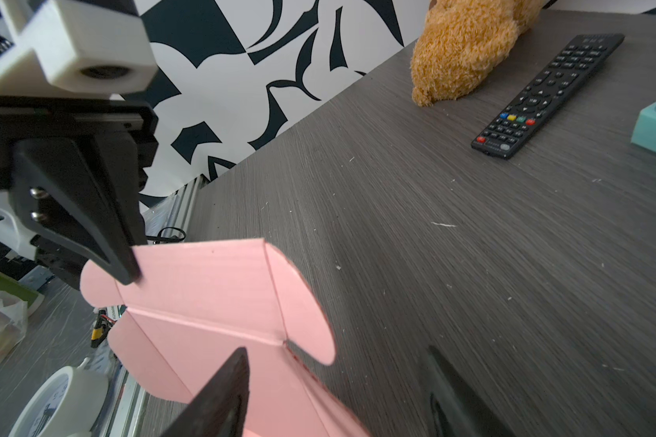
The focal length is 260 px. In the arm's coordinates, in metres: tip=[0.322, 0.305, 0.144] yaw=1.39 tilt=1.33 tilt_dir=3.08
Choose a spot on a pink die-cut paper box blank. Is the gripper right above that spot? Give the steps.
Pink die-cut paper box blank: at (218, 297)
Where the gripper would land: (417, 430)
Error right in the picture ≈ -0.058 m
Error up in the picture ≈ 0.033 m
Picture right, in the arm's axes = (cos(yaw), sin(yaw)) = (cos(1.39), sin(1.39)) = (0.180, 0.984)
Picture up, in the arm's axes = (-sin(yaw), cos(yaw)) = (-0.984, 0.180)
Move = error right · picture right + error up · picture up = -0.058 · (0.180, 0.984) + 0.033 · (-0.984, 0.180) = (-0.043, -0.051) m
Target = tip + move = (0.322, 0.305) + (-0.043, -0.051) = (0.279, 0.254) m
Distance to move = √((-0.043)² + (-0.051)²) = 0.067 m
Lined up (within 0.02 m)? 0.067 ≥ 0.02, so no
